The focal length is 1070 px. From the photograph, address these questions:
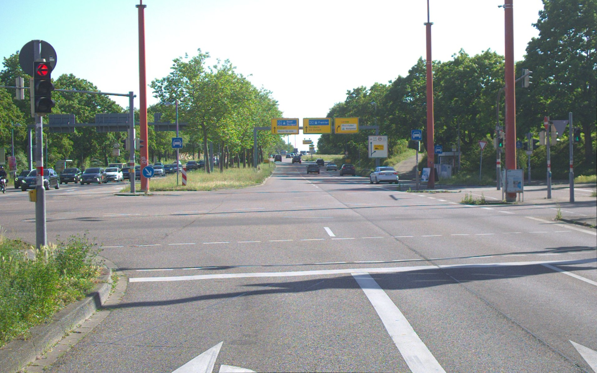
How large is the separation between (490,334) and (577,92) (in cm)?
6808

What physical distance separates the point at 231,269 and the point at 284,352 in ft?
23.0

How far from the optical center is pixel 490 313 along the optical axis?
11025 mm

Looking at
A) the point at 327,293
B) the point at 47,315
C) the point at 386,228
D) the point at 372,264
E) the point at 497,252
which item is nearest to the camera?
the point at 47,315

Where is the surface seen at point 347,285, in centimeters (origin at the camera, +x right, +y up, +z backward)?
(64, -129, -1342)

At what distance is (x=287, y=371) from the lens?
26.0 feet

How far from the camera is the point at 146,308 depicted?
440 inches

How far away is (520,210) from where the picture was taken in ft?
112

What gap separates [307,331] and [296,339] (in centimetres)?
47

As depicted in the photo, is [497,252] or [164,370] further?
[497,252]

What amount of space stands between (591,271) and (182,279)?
591 cm

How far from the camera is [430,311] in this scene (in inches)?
441

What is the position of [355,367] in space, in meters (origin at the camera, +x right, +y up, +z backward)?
(0.45, -1.39, -8.09)

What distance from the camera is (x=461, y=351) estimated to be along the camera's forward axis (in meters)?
8.80

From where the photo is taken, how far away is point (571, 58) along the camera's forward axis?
257ft

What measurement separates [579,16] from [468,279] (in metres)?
65.0

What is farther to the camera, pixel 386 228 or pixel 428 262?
pixel 386 228

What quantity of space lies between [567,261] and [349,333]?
26.8ft

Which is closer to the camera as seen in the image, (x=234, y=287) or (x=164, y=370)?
(x=164, y=370)

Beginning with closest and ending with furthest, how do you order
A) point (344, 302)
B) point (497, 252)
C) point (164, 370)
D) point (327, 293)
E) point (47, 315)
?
1. point (164, 370)
2. point (47, 315)
3. point (344, 302)
4. point (327, 293)
5. point (497, 252)

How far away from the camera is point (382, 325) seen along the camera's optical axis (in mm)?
10174

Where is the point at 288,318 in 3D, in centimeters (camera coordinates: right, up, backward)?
(-8, -133, -1056)

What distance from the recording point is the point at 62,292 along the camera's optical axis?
9439 millimetres
